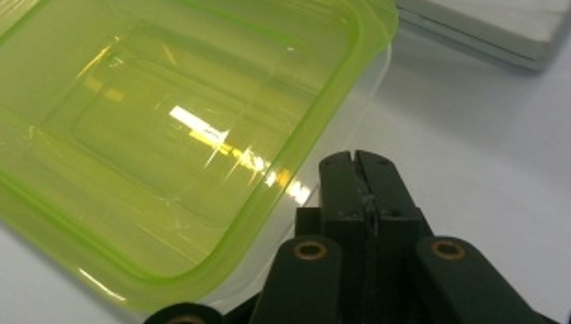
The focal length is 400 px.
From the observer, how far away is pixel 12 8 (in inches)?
9.18

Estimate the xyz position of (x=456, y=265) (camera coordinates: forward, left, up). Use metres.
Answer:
(0.066, -0.029, -0.018)

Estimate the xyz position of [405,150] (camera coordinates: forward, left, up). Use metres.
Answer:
(0.149, -0.045, 0.004)

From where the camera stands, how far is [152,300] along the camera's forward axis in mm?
130

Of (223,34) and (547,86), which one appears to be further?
(223,34)

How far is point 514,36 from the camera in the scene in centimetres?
14.6

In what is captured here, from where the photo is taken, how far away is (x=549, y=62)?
15.0 centimetres

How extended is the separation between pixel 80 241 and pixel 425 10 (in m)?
0.163

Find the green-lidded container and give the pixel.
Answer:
(139,99)

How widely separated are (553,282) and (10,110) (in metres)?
0.236

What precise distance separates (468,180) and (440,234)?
2.3cm

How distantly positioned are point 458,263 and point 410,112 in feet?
0.325

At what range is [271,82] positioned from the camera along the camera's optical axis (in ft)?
0.581

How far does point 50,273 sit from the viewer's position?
159 millimetres

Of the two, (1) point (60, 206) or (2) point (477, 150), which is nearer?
(2) point (477, 150)

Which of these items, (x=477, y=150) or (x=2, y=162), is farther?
(x=2, y=162)

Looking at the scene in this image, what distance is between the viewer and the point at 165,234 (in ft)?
0.494

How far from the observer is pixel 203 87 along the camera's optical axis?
183mm
